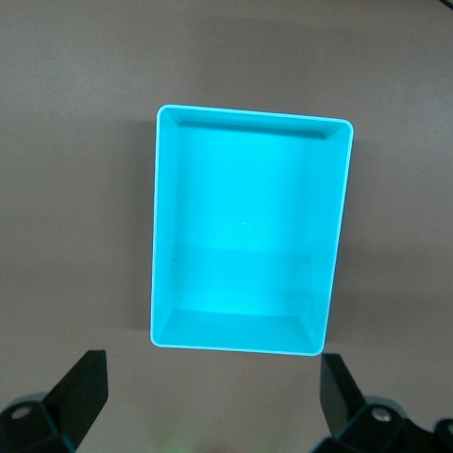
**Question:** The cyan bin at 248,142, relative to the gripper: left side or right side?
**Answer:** right

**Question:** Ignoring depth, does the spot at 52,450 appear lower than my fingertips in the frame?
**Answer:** yes

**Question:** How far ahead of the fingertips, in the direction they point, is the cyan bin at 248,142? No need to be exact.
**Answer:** 40 centimeters

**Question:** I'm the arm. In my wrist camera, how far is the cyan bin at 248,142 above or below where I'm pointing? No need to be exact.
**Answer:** up: 14 centimeters

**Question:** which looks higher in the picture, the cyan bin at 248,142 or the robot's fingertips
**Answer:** the cyan bin at 248,142

